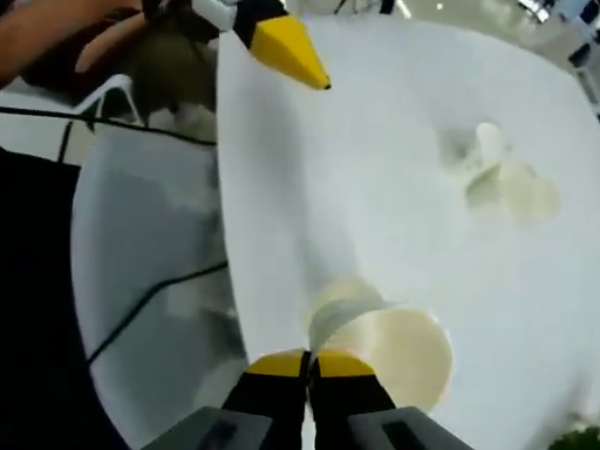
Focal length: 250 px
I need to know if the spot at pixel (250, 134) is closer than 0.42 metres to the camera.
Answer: yes
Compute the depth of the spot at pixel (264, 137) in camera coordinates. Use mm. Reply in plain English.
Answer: The camera sees the spot at pixel (264, 137) at a depth of 319 millimetres.
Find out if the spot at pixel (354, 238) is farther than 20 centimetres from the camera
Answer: yes
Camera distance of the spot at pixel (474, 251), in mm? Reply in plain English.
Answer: In this image, the depth of the spot at pixel (474, 251) is roughly 278 millimetres.
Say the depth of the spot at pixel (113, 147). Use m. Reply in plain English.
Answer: Looking through the camera, the spot at pixel (113, 147) is about 0.195 metres away.
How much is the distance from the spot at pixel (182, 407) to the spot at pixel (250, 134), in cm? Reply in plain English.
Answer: Measured in 3D, the distance from the spot at pixel (182, 407) to the spot at pixel (250, 134) is 36.4 centimetres.
